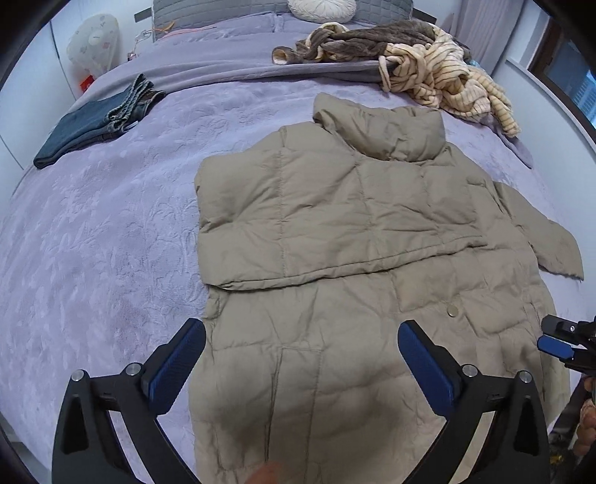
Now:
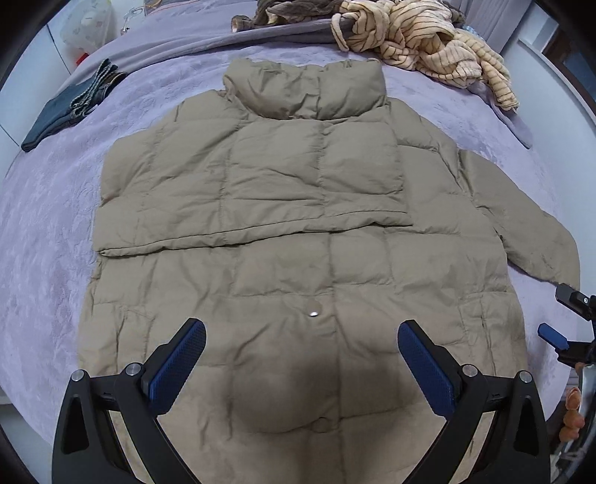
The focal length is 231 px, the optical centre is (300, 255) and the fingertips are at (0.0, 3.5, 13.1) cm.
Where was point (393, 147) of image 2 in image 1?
[466, 187]
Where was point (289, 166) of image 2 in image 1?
[415, 204]
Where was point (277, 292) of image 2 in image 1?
[430, 303]
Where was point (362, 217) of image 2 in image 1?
[464, 242]
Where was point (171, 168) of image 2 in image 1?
[308, 196]
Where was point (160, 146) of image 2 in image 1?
[284, 172]
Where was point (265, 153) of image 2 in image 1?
[391, 190]
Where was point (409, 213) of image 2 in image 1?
[483, 237]
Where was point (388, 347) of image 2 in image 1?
[496, 329]
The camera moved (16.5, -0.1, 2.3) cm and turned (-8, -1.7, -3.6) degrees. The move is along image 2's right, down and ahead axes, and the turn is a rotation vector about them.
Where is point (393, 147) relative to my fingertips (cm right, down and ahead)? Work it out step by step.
In image 1: (466, 187)
Lens distortion: too large to triangulate
Estimated depth ≈ 23.0 cm
Right of the camera ≈ 10.8 cm
Down from the camera ≈ -12.5 cm
From the fingertips = (right, down, depth) − fingertips = (10.8, -12.5, 23.0) − (0.0, 3.5, 13.1) = (10.8, -16.0, 9.9) cm
Between the fingers? no
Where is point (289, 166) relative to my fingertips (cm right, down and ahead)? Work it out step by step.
In image 1: (415, 204)
Lens distortion: too large to triangulate
Estimated depth ≈ 21.9 cm
Right of the camera ≈ -1.1 cm
Down from the camera ≈ -8.9 cm
From the fingertips = (right, down, depth) − fingertips = (-1.1, -8.9, 21.9) − (0.0, 3.5, 13.1) = (-1.1, -12.4, 8.8) cm
Between the fingers? no
